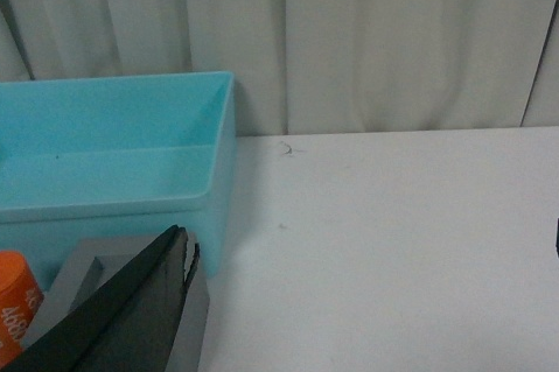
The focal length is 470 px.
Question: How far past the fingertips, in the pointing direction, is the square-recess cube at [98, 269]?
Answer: Roughly 0.161 metres ahead of the tips.

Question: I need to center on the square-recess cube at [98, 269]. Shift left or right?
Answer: I'd say left.

